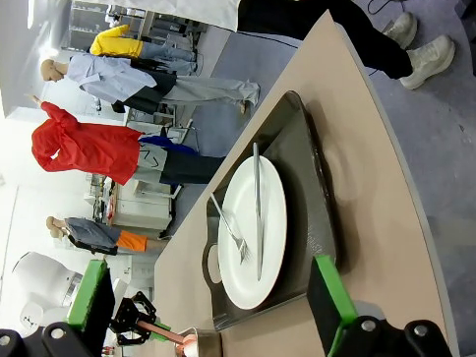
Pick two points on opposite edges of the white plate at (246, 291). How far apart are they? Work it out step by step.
Physical size: about 25.4 cm
Edge pixels: (252, 157), (252, 308)
Size in the image = 308 - 157 = 151 px
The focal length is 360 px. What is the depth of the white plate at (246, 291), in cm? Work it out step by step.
Depth = focal length * physical size / size in the image = 360 * 25.4 / 151 = 60.6 cm
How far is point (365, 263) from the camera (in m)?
0.359
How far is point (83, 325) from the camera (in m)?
0.096
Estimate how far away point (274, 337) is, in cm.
49.7
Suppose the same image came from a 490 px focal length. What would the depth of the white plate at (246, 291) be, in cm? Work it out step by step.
Depth = focal length * physical size / size in the image = 490 * 25.4 / 151 = 82.4 cm
